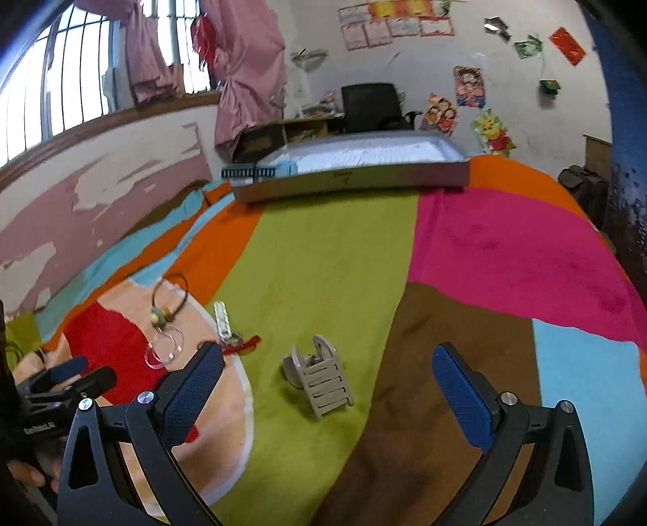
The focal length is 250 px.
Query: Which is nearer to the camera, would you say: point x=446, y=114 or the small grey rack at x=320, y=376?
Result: Should be the small grey rack at x=320, y=376.
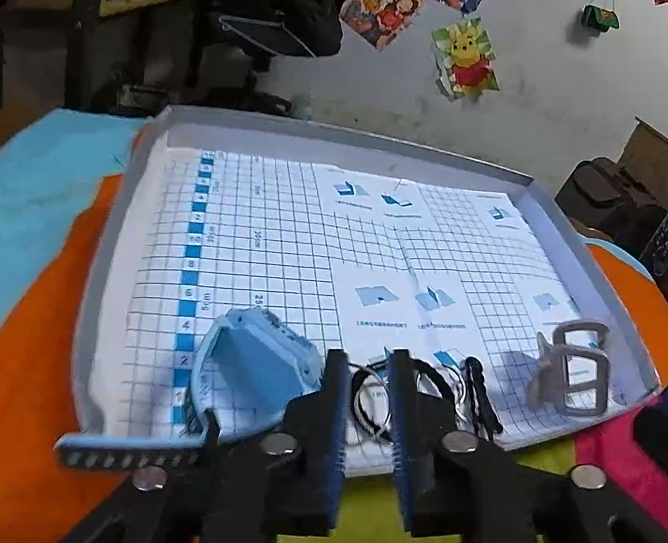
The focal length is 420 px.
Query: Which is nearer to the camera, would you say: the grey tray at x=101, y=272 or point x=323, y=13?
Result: Should be the grey tray at x=101, y=272.
